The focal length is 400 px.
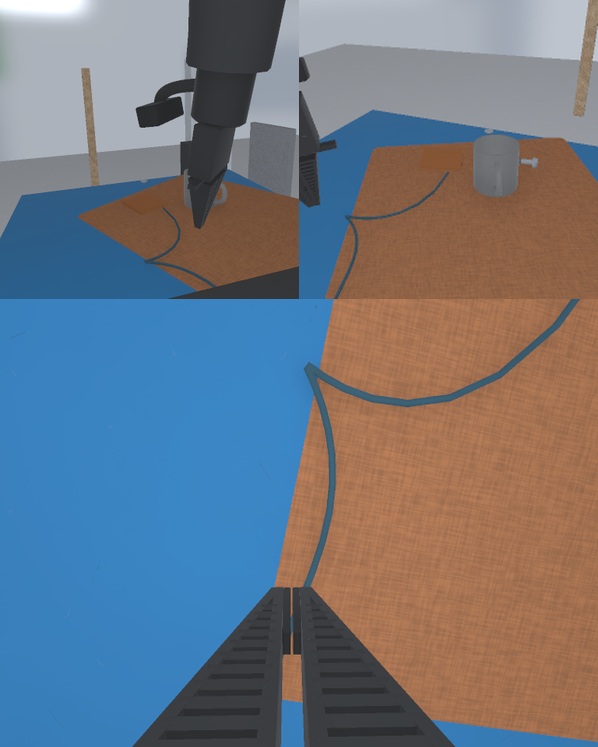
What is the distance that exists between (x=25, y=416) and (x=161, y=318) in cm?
8.8

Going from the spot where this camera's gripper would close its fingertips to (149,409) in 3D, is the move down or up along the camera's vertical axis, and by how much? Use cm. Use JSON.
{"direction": "up", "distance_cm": 8.6}

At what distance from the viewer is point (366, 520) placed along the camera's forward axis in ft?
0.773

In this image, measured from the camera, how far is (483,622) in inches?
9.94

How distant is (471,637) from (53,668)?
25.2 centimetres

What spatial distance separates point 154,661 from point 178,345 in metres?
0.179

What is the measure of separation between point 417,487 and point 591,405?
119mm

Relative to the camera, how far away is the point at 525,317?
23.1 cm

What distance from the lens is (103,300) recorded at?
0.206 meters

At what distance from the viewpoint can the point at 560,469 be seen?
245mm

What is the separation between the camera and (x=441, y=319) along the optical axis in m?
0.225

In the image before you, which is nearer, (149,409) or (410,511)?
(149,409)

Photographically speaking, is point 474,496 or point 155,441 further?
point 474,496

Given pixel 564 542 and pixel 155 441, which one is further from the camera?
pixel 564 542

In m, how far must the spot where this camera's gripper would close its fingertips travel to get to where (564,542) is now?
0.210

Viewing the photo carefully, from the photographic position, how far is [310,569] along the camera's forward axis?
23.3 cm

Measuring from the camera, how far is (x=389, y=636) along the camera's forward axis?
0.810 ft

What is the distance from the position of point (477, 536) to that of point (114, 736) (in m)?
0.250

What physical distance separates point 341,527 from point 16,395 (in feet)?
0.616

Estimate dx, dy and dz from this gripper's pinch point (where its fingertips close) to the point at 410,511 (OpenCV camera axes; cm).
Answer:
(6.9, -3.1, 10.6)

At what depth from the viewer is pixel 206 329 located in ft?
0.698

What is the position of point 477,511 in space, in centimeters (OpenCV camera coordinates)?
(10.9, -0.7, 24.3)

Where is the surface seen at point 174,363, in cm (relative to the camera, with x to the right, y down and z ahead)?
(-6.7, -8.6, 21.3)

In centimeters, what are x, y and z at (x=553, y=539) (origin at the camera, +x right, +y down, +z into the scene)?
(16.1, 1.1, 25.1)

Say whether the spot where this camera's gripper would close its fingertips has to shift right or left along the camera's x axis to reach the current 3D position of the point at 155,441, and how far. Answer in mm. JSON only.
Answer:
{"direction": "left", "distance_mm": 76}
